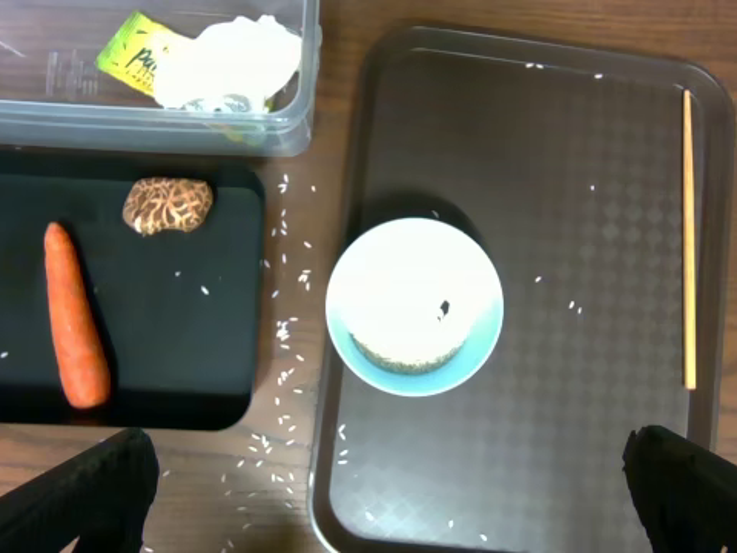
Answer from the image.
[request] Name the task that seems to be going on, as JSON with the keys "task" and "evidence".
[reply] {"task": "apparently tidying up or sorting items on a table", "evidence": "small white grains are scattered over the table and trays, and items are spread between containers"}
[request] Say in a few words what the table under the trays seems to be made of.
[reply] Wood, or a wood-look surface
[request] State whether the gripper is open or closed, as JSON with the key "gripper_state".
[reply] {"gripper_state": "open"}
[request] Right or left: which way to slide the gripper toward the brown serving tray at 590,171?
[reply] Right.
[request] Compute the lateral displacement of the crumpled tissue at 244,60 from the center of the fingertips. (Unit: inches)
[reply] 4.3 inches to the left.
